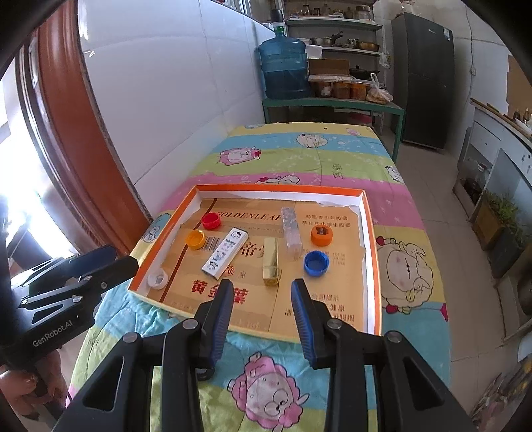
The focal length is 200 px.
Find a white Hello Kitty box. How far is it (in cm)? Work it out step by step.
Pixel: (225, 252)
Opposite edges: (217, 246), (234, 258)
Size in the image = sqrt((234 - 217)^2 + (258 - 246)^2) = 21 px
Real size: about 2.8 cm
Distance from the camera = focal length * real size / size in the image = 200 * 2.8 / 21 = 26.7 cm
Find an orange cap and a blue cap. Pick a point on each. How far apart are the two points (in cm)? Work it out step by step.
Orange cap: at (195, 239), depth: about 29.1 cm
Blue cap: at (316, 263), depth: about 24.5 cm
Offset in the image plane: about 16.8 cm
Depth offset = 29.1 - 24.5 = 4.6 cm
Distance = sqrt(offset in the image plane^2 + depth offset^2) = sqrt(16.8^2 + 4.6^2) = 17.4 cm
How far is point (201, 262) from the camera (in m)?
0.274
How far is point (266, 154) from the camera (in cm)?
48.3
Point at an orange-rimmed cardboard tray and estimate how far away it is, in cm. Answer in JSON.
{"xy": [371, 253], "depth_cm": 22.4}
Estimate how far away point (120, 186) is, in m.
0.302
